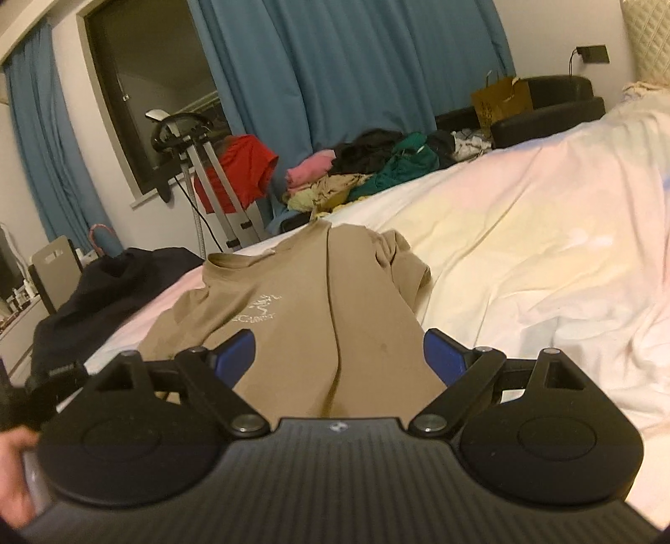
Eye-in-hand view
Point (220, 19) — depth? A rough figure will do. Approximately 1.08 meters
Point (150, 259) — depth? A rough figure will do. Approximately 0.55 meters
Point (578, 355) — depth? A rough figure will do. Approximately 0.16 meters
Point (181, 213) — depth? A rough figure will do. Approximately 1.55 meters
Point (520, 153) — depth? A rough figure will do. Approximately 0.52 meters
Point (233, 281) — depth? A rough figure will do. Approximately 0.47 meters
